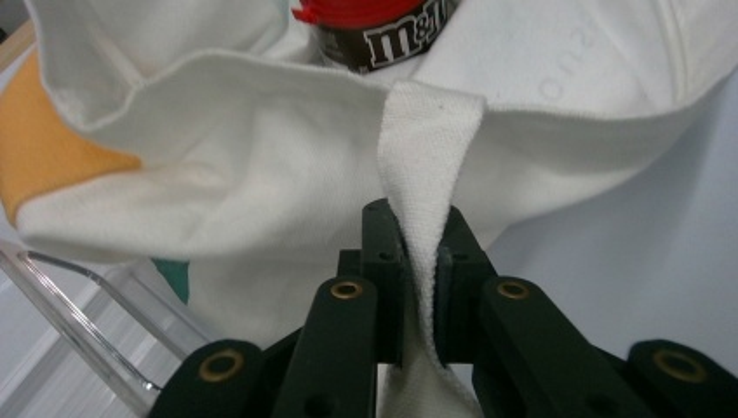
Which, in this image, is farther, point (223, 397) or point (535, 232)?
point (535, 232)

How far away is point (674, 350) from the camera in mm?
58

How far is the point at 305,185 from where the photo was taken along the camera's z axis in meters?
0.11

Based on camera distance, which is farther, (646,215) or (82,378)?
(82,378)

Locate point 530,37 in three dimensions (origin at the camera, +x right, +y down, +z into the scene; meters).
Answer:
(0.065, -0.068, 0.149)

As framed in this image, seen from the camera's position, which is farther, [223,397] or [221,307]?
[221,307]

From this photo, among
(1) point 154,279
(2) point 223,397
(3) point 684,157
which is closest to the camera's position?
(2) point 223,397

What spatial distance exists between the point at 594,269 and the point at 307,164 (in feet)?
0.39

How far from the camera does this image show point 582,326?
0.14 meters

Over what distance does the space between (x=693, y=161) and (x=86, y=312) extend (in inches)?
11.42

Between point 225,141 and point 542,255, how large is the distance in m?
0.13

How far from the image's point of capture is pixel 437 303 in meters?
0.08

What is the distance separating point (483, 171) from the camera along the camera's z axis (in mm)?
116

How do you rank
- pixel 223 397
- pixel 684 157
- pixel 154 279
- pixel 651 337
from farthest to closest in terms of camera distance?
pixel 154 279, pixel 684 157, pixel 651 337, pixel 223 397

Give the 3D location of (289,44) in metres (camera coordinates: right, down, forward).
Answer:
(-0.043, -0.091, 0.208)

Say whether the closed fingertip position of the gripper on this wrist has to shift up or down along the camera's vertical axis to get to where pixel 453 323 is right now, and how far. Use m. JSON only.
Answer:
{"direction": "down", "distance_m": 0.017}

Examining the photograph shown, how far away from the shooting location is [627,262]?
14.6 centimetres

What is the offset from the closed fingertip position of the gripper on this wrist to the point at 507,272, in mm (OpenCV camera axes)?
(46, 20, 41)

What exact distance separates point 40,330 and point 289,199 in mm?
180

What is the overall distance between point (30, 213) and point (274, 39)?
156mm

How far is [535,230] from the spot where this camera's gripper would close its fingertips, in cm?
7.5

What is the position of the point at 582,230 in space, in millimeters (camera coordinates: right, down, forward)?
(88, 9, 154)

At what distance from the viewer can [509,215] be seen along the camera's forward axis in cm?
12.8

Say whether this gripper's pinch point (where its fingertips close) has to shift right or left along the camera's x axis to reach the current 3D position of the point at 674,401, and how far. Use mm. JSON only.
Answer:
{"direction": "right", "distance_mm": 30}

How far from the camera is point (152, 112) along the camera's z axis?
10.0 centimetres

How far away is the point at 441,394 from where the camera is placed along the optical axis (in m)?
0.07

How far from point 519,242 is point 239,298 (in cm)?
11.4
